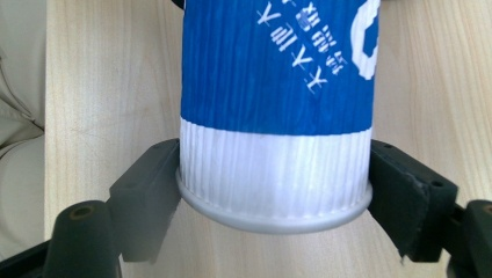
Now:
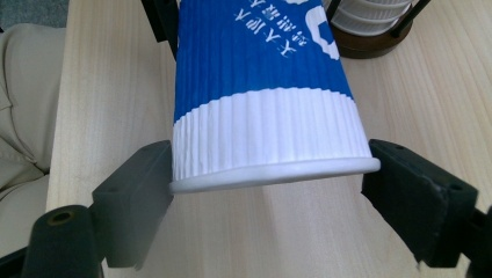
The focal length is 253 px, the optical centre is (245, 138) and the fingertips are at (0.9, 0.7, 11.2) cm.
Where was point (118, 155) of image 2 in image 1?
[117, 107]
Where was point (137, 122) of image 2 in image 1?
[135, 71]
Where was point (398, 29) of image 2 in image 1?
out of view
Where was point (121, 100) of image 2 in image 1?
[115, 46]
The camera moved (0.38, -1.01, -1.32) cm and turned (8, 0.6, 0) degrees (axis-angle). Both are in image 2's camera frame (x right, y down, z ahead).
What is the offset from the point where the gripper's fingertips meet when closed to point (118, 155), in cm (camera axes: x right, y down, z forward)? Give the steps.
Match in image 1: (117, 107)
Lens distortion: small
Corrected for the turn = (117, 107) rotated by (-8, -0.6, 0) degrees = (115, 142)
Disparity in y = 142 - 155 = -13 px
Pixels from centre = 142 - 138 = 4 px
Depth = (focal length · move down - pixels from centre · move ahead) / disparity = (253 · (-1.01) - 4 · (-1.32)) / (-13) = (-255.53 - (-5.28)) / (-13) = -250.25 / (-13) = 19.2 cm
Right of the camera = (x - centre x) · depth / focal length = (118 - 245) · 19.2 / 253 = -9.6 cm
Down from the camera = (y - centre y) · depth / focal length = (155 - 138) · 19.2 / 253 = 1.3 cm
Offset = (right, down, depth) - fingertips = (-9.6, 1.3, 19.2) - (0.9, 0.7, 11.2) = (-10.5, 0.6, 8.0) cm
If I closed now, would that point be between the fingertips? no
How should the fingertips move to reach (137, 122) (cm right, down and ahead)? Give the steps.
Match in image 1: (135, 71)
Lens distortion: small
Corrected for the turn = (135, 71) rotated by (-8, -0.6, 0) degrees = (135, 107)
Disparity in y = 107 - 122 = -15 px
Pixels from centre = 107 - 138 = -31 px
Depth = (focal length · move down - pixels from centre · move ahead) / disparity = (253 · (-1.01) - (-31) · (-1.32)) / (-15) = (-255.53 - 40.92) / (-15) = -296.45 / (-15) = 19.8 cm
Right of the camera = (x - centre x) · depth / focal length = (137 - 245) · 19.8 / 253 = -8.5 cm
Down from the camera = (y - centre y) · depth / focal length = (122 - 138) · 19.8 / 253 = -1.3 cm
Offset = (right, down, depth) - fingertips = (-8.5, -1.3, 19.8) - (0.9, 0.7, 11.2) = (-9.4, -2.0, 8.6) cm
If I closed now, would that point be between the fingertips? no
